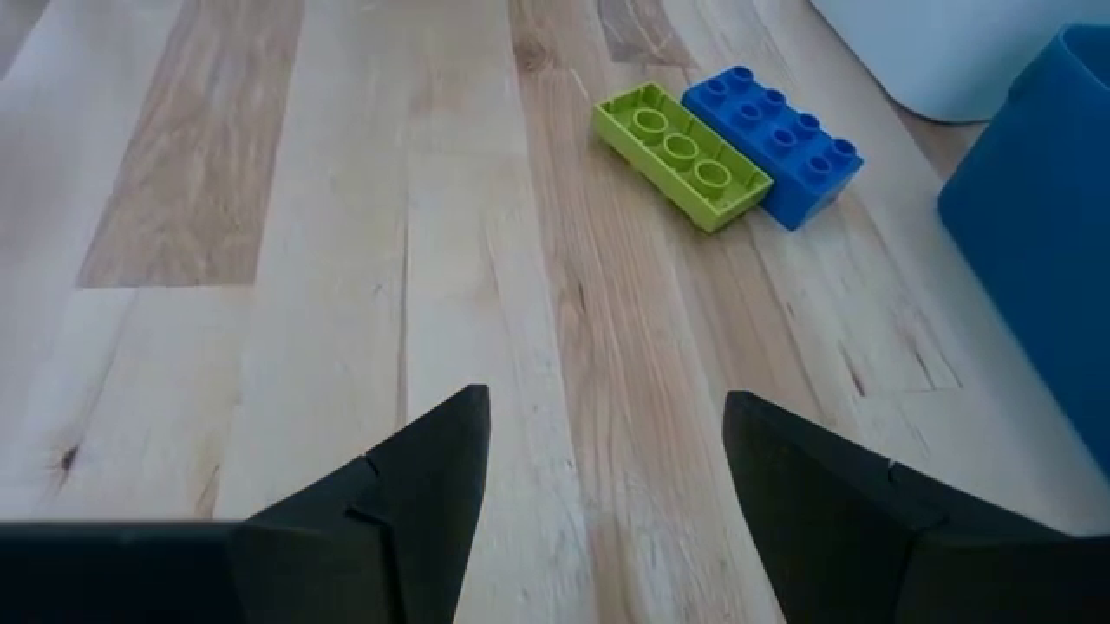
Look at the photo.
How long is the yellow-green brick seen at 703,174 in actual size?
about 0.065 m
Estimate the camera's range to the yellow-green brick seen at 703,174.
about 0.204 m
